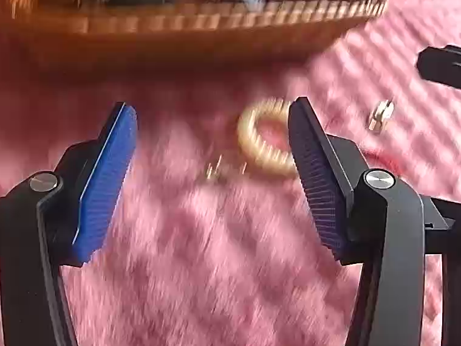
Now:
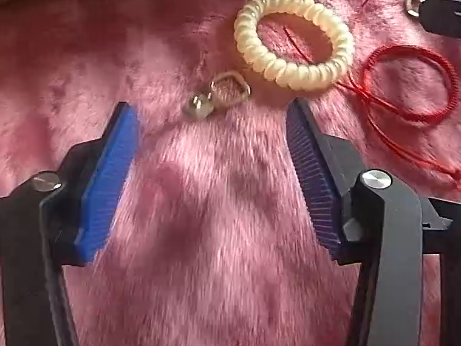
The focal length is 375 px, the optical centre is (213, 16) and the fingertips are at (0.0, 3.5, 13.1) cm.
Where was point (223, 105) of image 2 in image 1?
[226, 175]
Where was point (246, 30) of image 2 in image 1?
[245, 126]
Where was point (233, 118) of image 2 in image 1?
[231, 186]
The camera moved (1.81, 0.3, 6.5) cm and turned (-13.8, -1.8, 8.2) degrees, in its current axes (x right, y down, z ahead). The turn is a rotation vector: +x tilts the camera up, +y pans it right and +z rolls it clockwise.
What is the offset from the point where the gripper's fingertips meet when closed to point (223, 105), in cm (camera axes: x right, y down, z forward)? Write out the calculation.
In image 1: (226, 175)
Lens distortion: too large to triangulate
Estimated depth ~ 14.3 cm
Right of the camera = (x - centre x) * depth / focal length = (223 - 213) * 14.3 / 375 = 0.4 cm
Down from the camera = (y - centre y) * depth / focal length = (105 - 16) * 14.3 / 375 = 3.4 cm
Offset = (right, down, depth) - fingertips = (0.4, 3.4, 14.3) - (0.0, 3.5, 13.1) = (0.4, -0.1, 1.2) cm
Between the fingers? maybe
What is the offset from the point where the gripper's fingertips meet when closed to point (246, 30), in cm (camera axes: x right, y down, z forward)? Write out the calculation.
In image 1: (245, 126)
Lens distortion: too large to triangulate
Estimated depth ~ 16.1 cm
Right of the camera = (x - centre x) * depth / focal length = (246 - 213) * 16.1 / 375 = 1.4 cm
Down from the camera = (y - centre y) * depth / focal length = (30 - 16) * 16.1 / 375 = 0.6 cm
Offset = (right, down, depth) - fingertips = (1.4, 0.6, 16.1) - (0.0, 3.5, 13.1) = (1.4, -2.9, 3.0) cm
Between the fingers? no
